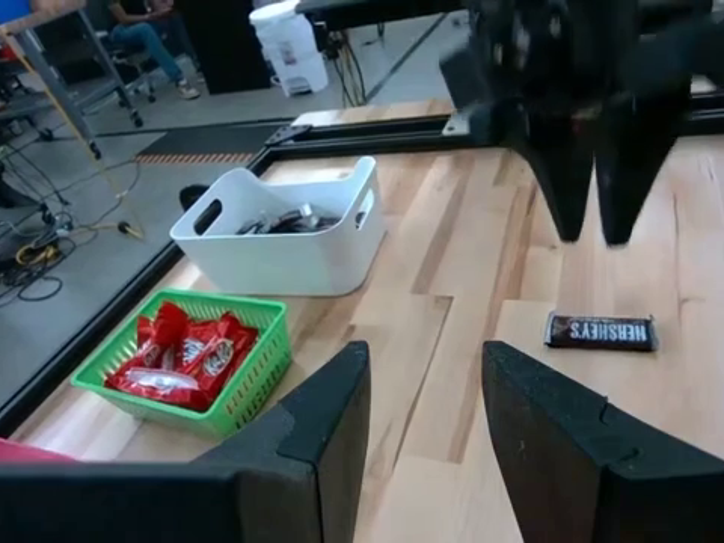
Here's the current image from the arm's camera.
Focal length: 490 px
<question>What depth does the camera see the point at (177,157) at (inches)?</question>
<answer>About 141.2 inches.</answer>
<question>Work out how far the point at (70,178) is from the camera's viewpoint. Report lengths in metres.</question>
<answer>About 3.715 metres.</answer>
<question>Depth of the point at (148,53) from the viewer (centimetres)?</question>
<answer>About 500.1 centimetres.</answer>
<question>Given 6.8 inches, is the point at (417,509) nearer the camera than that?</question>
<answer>No.</answer>
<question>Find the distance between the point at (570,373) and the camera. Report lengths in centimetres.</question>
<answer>About 34.2 centimetres.</answer>
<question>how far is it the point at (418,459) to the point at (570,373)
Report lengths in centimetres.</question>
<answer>About 12.5 centimetres.</answer>
